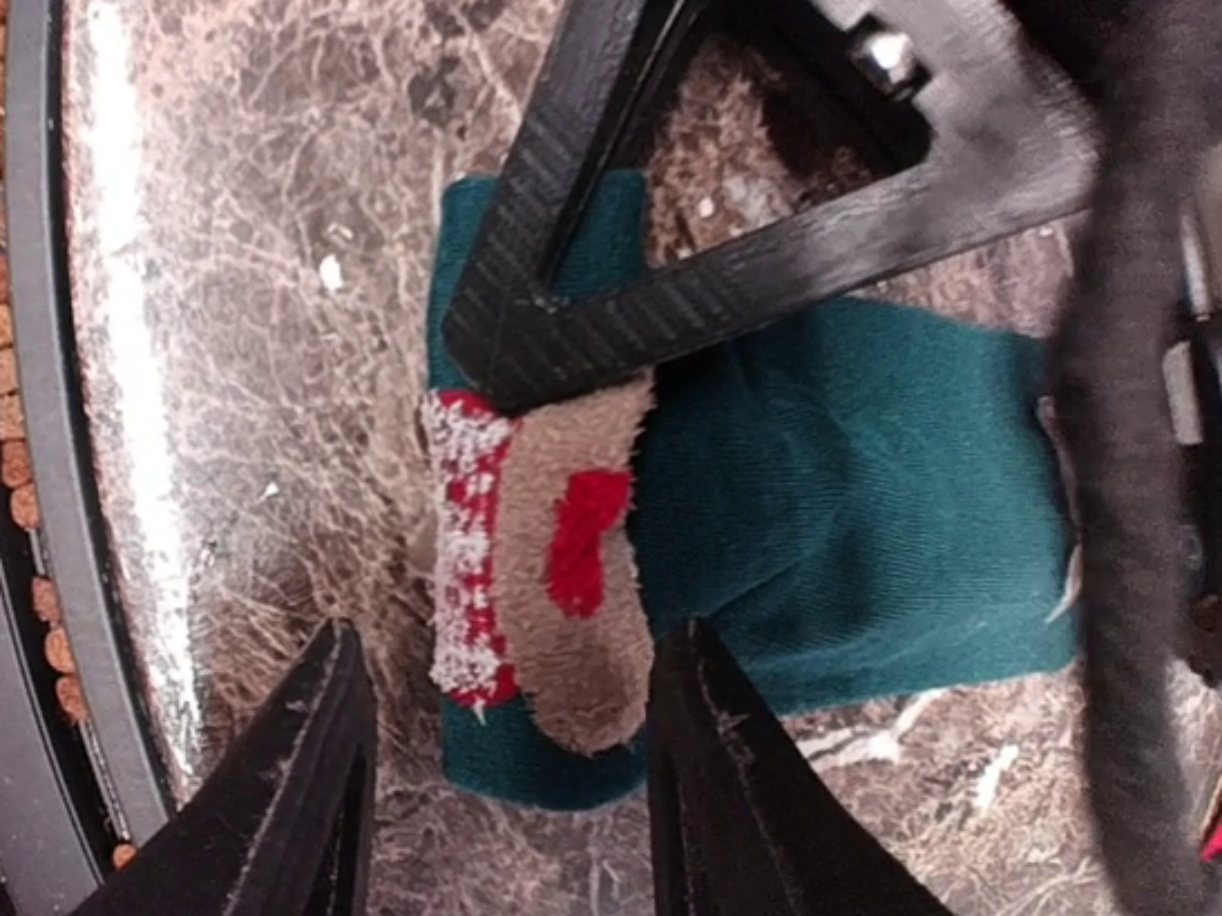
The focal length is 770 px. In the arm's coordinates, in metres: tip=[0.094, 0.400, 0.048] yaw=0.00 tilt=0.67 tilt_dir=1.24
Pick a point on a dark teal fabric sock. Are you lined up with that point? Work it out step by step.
Dark teal fabric sock: pixel (845, 468)
Going straight down, the gripper lands at: (496, 627)
Error right in the image ≈ 0.065 m
Error up in the image ≈ 0.016 m
Image right, in the arm's axes = (cos(yaw), sin(yaw)) = (cos(0.00), sin(0.00)) = (1.000, 0.000)
Image up, in the arm's axes = (-sin(yaw), cos(yaw)) = (0.000, 1.000)
Move = error right · image right + error up · image up = 0.065 · (1.000, 0.000) + 0.016 · (0.000, 1.000) = (0.065, 0.016) m
New position = tip + move = (0.094, 0.400) + (0.065, 0.016) = (0.159, 0.416) m
Distance to move = √(0.065² + 0.016²) = 0.067 m
Lined up (within 0.02 m)? 0.067 ≥ 0.02, so no
